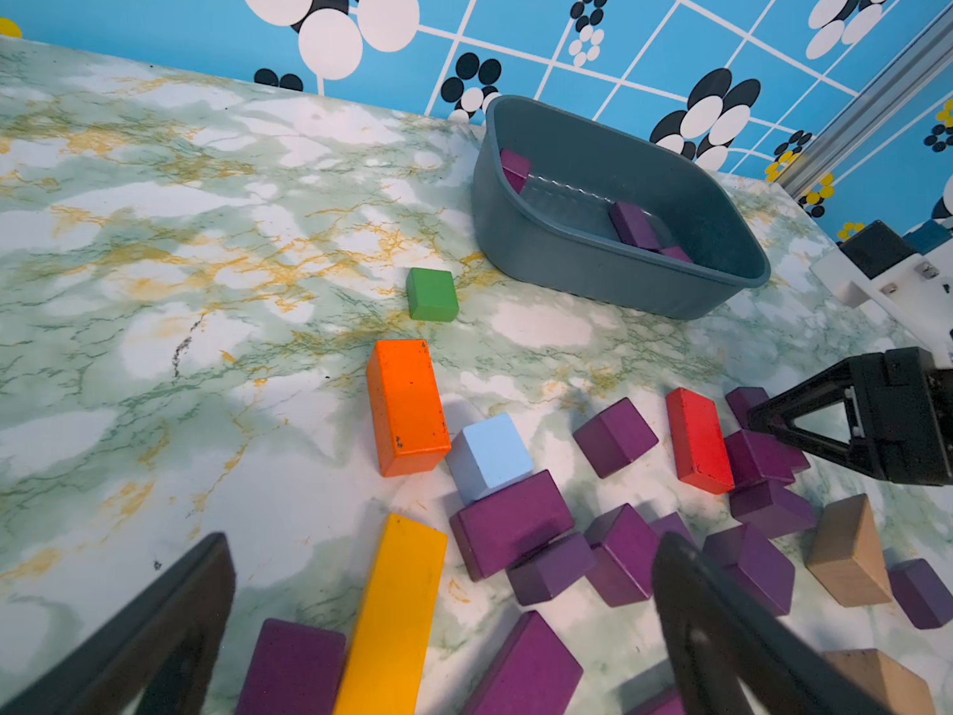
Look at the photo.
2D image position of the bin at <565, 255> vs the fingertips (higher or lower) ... higher
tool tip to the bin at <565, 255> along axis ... 223 mm
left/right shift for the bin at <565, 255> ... 92 mm right
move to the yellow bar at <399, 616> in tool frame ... 14 mm left, 94 mm down, 41 mm forward
